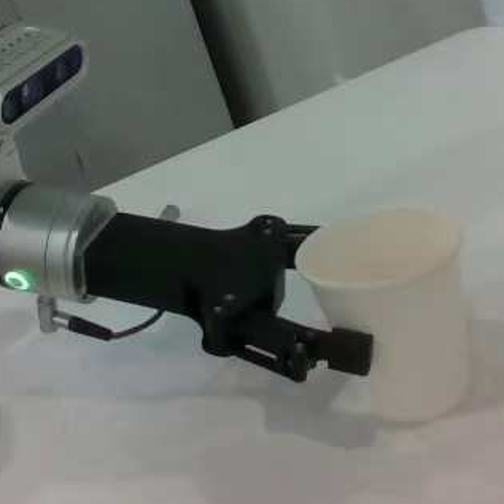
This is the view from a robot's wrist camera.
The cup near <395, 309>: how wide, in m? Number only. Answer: 0.064
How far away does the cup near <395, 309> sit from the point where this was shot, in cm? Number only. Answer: 41.4
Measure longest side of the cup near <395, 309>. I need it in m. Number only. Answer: 0.098
